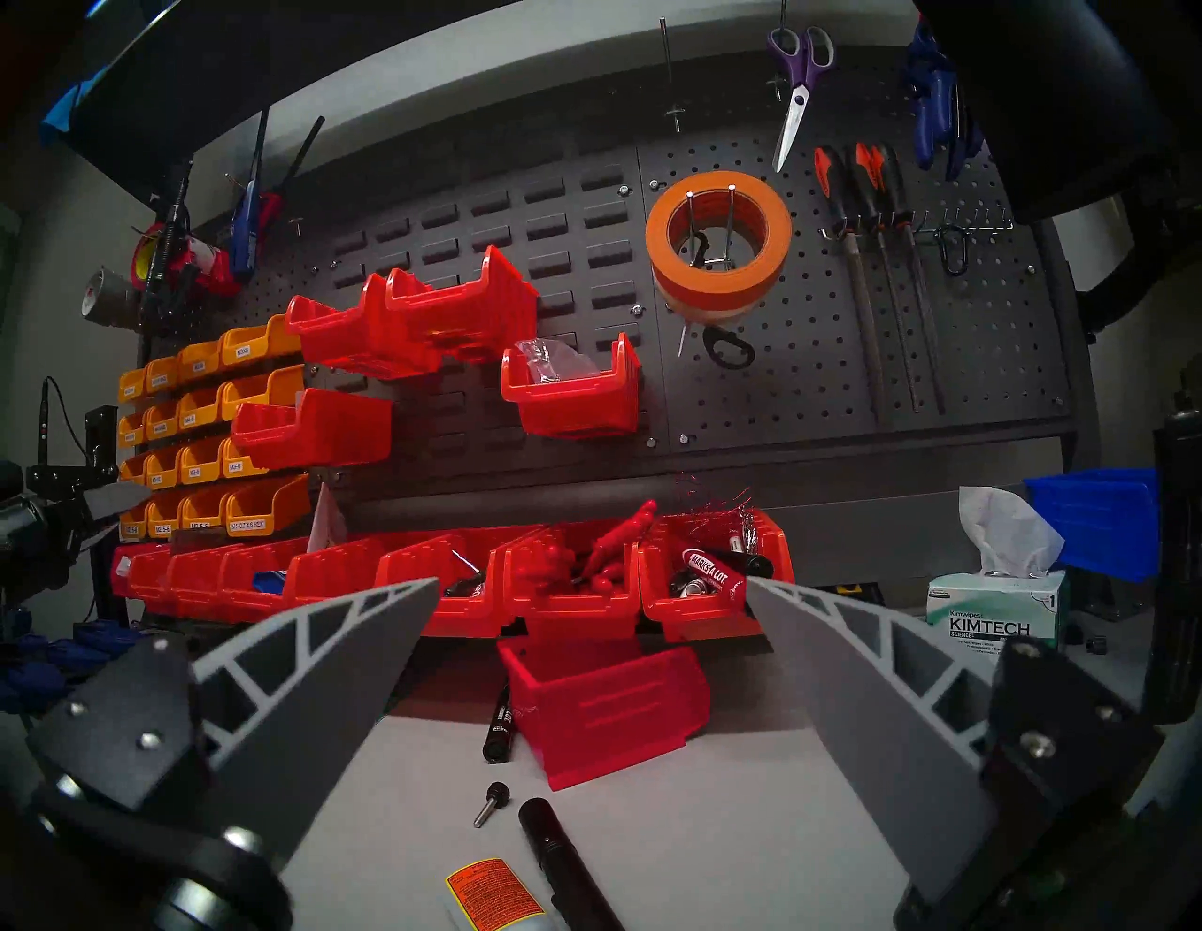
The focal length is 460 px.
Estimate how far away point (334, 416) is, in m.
0.468
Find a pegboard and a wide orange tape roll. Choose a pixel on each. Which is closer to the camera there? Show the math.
Pegboard: at (540, 176), depth ≈ 54.4 cm
Wide orange tape roll: at (703, 295), depth ≈ 36.1 cm
Depths: 36.1 < 54.4
Answer: wide orange tape roll
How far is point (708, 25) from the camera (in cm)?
61.1
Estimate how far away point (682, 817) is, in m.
0.243
